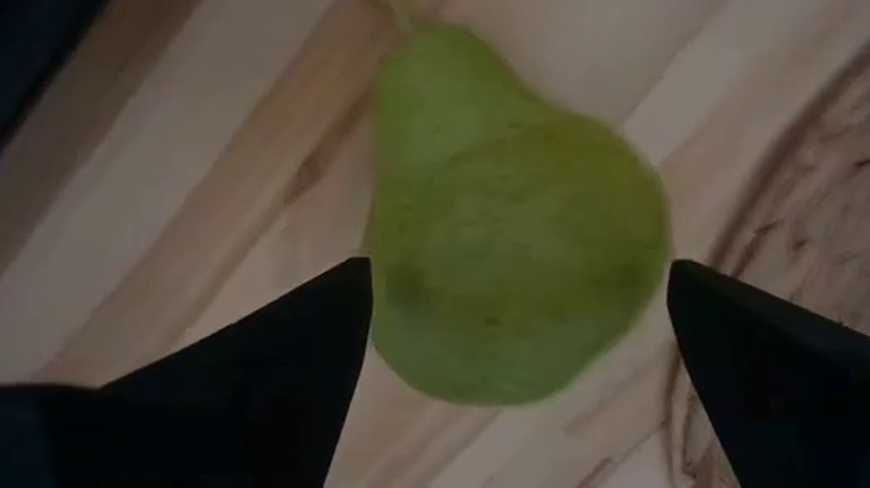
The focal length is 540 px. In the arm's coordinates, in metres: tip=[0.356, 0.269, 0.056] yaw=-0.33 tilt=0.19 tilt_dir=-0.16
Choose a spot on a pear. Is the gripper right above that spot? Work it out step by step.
Pear: pixel (512, 224)
Going straight down, the gripper lands at: (531, 287)
Error right in the image ≈ -0.003 m
Error up in the image ≈ 0.013 m
Image right, in the arm's axes = (cos(yaw), sin(yaw)) = (cos(-0.33), sin(-0.33)) = (0.946, -0.324)
Image up, in the arm's axes = (-sin(yaw), cos(yaw)) = (0.324, 0.946)
Move = error right * image right + error up * image up = -0.003 * (0.946, -0.324) + 0.013 * (0.324, 0.946) = (0.001, 0.013) m
Goal = tip + move = (0.356, 0.269) + (0.001, 0.013) = (0.357, 0.282) m
Length of the move = sqrt(0.001^2 + 0.013^2) = 0.013 m
Lined up (within 0.02 m)? 0.013 < 0.02, so yes
